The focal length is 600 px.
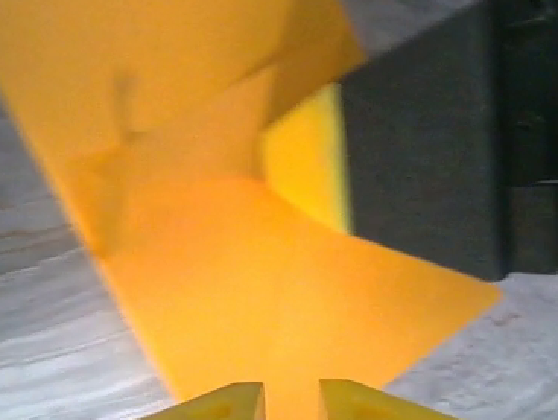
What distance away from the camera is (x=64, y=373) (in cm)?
15.0

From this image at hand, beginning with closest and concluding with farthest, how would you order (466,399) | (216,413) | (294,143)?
(216,413) < (294,143) < (466,399)

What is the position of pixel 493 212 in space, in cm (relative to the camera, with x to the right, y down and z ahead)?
(4.5, 0.0, 12.5)

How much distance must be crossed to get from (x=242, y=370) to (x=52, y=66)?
0.096 metres

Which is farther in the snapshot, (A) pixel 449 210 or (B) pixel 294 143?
(B) pixel 294 143

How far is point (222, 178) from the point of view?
16.3 cm

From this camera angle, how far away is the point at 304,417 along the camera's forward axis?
0.593 feet

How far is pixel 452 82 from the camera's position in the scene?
123 millimetres

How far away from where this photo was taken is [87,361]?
15.2 centimetres

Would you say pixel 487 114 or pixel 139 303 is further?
pixel 139 303

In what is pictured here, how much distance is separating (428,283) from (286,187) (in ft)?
0.227

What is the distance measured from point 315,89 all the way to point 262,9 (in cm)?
2.7

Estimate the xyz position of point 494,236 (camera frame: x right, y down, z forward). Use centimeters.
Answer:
(4.5, 0.6, 12.5)

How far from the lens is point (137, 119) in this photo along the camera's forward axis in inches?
6.03

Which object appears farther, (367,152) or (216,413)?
(367,152)

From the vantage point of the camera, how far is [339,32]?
0.178 meters

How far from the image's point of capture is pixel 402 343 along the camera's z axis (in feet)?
0.637

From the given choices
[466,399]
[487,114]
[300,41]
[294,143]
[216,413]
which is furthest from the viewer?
[466,399]

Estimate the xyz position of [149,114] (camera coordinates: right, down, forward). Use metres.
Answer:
(-0.034, -0.025, 0.154)

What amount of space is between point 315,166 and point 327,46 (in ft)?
0.171

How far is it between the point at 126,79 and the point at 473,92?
8.5 centimetres

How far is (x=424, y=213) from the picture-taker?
0.425ft

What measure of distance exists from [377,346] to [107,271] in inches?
3.47
